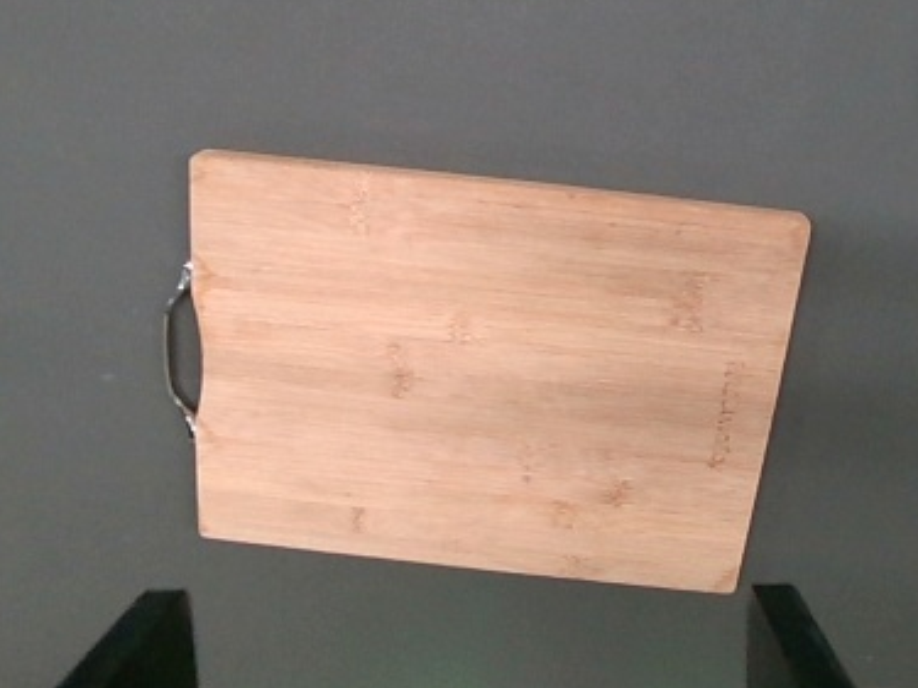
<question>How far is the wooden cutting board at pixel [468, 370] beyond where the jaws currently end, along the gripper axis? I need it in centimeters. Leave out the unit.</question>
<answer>37.0</answer>
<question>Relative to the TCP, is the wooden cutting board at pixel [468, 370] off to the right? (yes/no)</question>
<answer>No.</answer>
